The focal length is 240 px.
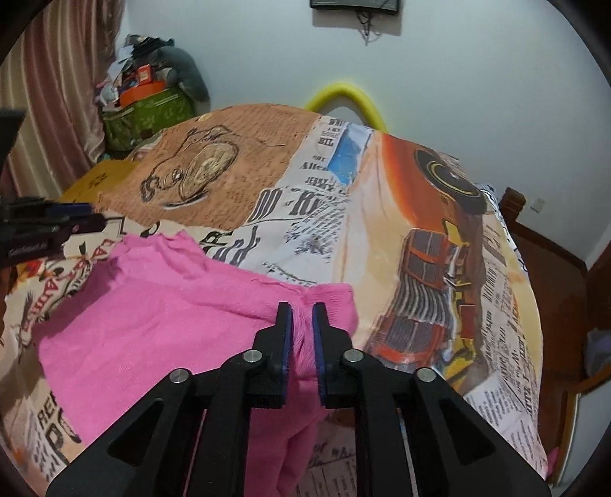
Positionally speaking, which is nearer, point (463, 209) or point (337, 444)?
point (337, 444)

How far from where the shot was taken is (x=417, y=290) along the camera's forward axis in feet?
0.554

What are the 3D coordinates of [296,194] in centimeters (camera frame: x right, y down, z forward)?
(-0.2, -6.9, 27.0)

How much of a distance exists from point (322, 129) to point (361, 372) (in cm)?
45.3

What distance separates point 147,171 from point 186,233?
0.332 meters

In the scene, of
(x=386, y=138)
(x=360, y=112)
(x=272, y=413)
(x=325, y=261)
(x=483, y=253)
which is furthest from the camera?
(x=360, y=112)

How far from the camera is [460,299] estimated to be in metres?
0.190

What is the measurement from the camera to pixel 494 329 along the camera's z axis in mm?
160

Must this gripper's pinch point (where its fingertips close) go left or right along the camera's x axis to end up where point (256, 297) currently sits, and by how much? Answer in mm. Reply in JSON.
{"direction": "left", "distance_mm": 27}

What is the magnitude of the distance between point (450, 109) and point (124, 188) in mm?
1280

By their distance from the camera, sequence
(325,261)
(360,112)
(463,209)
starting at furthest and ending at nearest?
1. (360,112)
2. (463,209)
3. (325,261)

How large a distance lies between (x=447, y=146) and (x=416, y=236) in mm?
1040

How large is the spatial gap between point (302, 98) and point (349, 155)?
3.091ft

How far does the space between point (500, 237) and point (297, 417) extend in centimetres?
37.0

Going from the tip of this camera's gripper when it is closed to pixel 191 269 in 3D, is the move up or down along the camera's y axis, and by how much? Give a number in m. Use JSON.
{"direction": "up", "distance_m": 0.024}

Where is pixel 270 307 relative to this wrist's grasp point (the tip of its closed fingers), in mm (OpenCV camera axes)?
(-18, -5, 6)

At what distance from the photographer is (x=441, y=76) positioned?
27.12 inches

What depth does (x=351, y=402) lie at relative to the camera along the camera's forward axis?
0.064 m

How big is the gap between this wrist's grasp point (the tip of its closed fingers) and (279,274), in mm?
58

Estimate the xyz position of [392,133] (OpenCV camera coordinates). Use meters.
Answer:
(0.479, -0.612, 1.018)

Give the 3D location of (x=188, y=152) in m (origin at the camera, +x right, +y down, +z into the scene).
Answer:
(-0.230, -0.214, 0.427)

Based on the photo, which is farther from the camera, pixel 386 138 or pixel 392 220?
pixel 386 138

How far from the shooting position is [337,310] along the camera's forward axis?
13.7 centimetres

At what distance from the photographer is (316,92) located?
100.5cm

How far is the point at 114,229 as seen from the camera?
0.339 metres

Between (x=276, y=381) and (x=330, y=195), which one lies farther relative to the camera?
(x=330, y=195)

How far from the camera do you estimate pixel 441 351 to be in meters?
0.127
